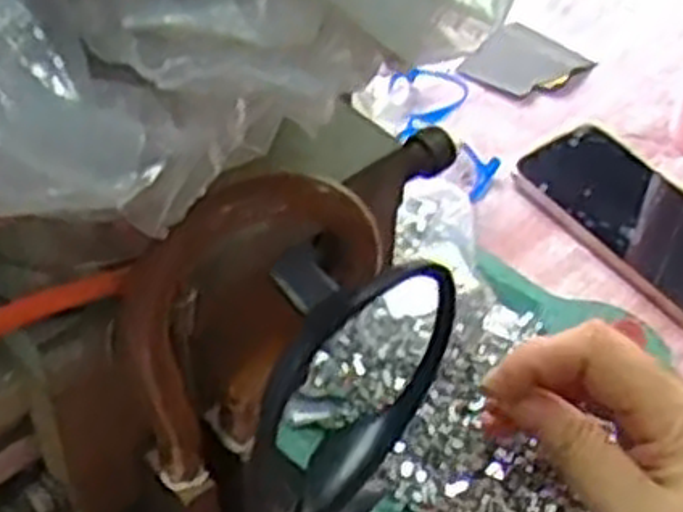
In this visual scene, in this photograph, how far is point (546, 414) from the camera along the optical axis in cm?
40.2

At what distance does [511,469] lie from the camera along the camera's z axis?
442 mm

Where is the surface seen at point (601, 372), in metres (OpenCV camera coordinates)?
(0.092, 0.042, 0.384)

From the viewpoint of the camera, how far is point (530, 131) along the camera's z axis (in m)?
0.703

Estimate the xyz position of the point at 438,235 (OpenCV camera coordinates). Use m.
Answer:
(0.046, -0.009, 0.506)

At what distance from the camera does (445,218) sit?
517 millimetres

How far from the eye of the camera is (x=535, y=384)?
40.1cm

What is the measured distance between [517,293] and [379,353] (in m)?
0.085

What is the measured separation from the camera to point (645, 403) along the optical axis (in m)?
0.381

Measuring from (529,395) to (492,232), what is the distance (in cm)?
24.6

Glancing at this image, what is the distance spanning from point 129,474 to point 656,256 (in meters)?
0.450

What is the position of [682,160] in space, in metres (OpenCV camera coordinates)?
(0.220, -0.061, 0.685)

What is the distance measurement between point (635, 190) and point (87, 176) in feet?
1.836

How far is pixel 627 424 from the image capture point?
0.388 meters

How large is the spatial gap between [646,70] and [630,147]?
0.332 feet

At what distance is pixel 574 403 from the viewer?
409mm

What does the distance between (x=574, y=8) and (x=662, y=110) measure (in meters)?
0.129

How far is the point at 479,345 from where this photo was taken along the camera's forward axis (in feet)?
1.552
